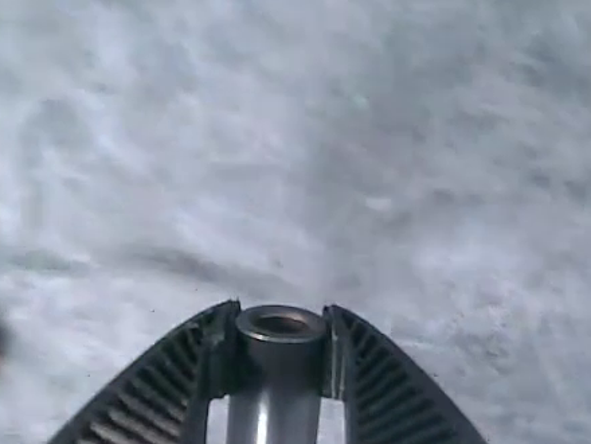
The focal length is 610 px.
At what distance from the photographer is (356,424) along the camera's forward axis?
96mm

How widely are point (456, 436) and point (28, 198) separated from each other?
12.1 cm

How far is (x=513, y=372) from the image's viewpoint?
0.17 metres

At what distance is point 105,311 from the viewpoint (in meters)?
0.17

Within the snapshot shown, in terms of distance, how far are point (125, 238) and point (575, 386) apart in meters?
0.13

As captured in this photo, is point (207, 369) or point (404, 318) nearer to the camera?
point (207, 369)

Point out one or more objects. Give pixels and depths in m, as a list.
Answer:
- sleeve (267,429): 0.118 m

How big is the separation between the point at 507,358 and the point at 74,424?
11.7 cm

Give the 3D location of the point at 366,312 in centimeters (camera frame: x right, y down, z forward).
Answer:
(1.9, 2.4, 16.3)

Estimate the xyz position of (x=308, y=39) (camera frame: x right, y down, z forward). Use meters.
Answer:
(0.003, -0.042, 0.141)

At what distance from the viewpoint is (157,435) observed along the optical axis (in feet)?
0.30

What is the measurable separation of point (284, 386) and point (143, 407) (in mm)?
30

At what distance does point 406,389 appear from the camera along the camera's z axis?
103 millimetres

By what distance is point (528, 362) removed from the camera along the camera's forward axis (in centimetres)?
16.4

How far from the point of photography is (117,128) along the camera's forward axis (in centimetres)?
15.0

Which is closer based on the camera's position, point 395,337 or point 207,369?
point 207,369

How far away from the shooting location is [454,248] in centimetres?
15.5
